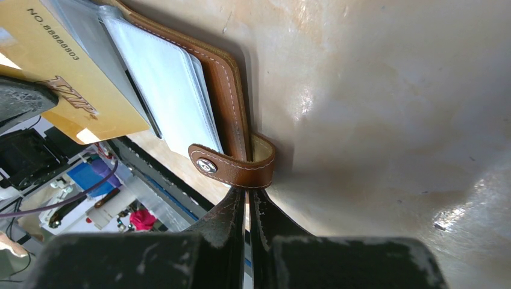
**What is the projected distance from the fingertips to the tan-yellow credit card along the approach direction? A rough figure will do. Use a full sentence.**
The remaining forward travel before the fingers are even with the tan-yellow credit card is 31 mm.

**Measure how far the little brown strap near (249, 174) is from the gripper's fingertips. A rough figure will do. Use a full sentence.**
The separation between the fingertips and the little brown strap near (249, 174) measures 41 mm.

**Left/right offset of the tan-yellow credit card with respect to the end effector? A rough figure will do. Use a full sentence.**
The side-to-side move that centers the gripper on the tan-yellow credit card is 97 mm to the left.

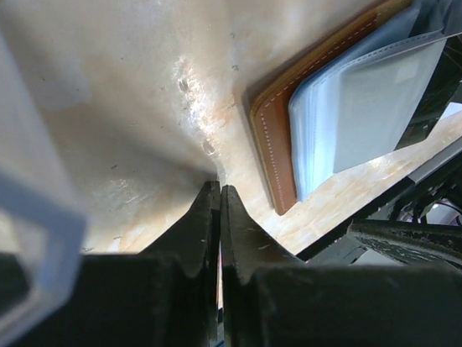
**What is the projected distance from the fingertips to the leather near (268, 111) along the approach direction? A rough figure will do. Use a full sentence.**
The remaining forward travel before the fingers are even with the leather near (268, 111) is 11 mm.

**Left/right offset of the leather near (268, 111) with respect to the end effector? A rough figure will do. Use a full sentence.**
The side-to-side move that centers the gripper on the leather near (268, 111) is 18 mm to the right.

